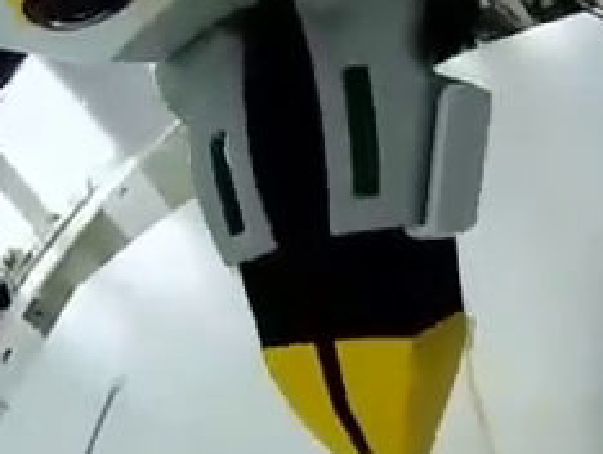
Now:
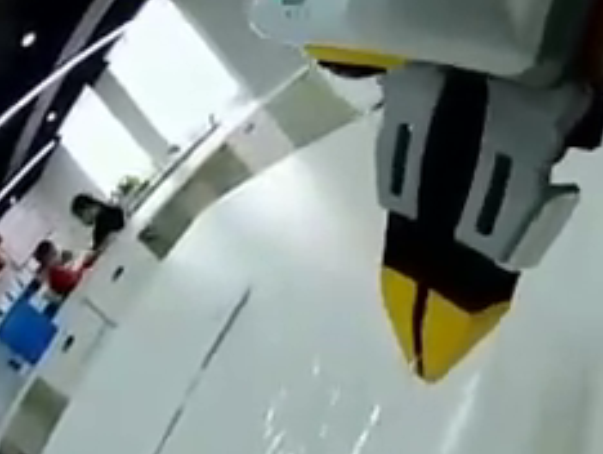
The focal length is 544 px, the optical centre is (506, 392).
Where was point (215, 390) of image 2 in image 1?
out of view
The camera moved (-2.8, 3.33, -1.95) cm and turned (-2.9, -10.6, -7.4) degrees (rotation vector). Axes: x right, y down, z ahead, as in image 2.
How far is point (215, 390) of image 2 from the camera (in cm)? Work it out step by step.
Same point in image 1: out of view, so can't triangulate
Depth ~ 45.2 cm
